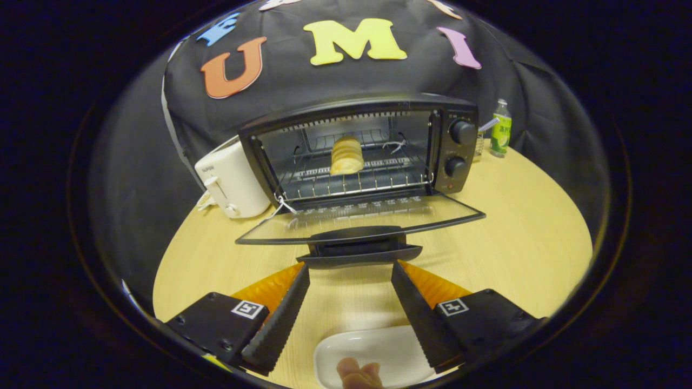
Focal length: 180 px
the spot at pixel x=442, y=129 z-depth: 189 mm.
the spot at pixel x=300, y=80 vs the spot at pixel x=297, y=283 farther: The spot at pixel x=300, y=80.
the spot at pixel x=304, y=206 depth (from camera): 295 mm.
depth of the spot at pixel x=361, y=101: 174 mm.
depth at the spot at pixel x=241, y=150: 247 mm.
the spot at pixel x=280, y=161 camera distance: 271 mm.
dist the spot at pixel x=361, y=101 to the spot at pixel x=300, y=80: 472 mm.
